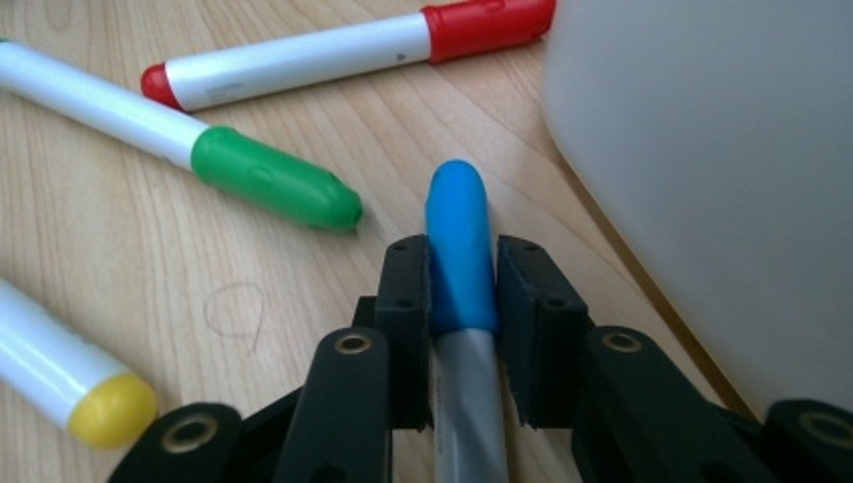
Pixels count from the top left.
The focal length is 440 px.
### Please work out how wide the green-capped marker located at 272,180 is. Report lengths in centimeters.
Around 1.5 cm

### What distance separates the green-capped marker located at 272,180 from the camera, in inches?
Around 4.3 in

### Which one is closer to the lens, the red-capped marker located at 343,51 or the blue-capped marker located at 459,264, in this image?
The blue-capped marker

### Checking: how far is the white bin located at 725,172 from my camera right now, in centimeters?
Around 7.5 cm

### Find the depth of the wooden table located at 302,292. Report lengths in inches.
Around 4.5 in

